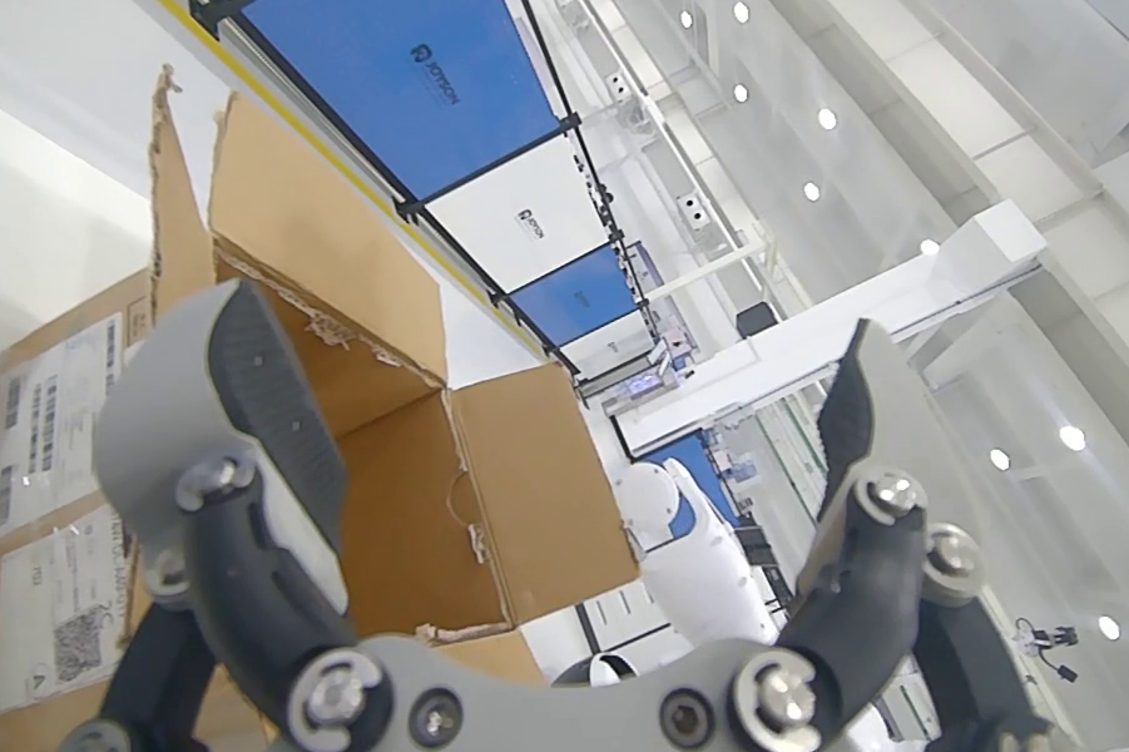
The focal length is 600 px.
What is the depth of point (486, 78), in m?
2.831
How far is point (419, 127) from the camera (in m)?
2.954
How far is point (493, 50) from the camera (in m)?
2.716
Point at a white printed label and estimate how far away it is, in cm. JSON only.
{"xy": [63, 588], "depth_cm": 27.1}
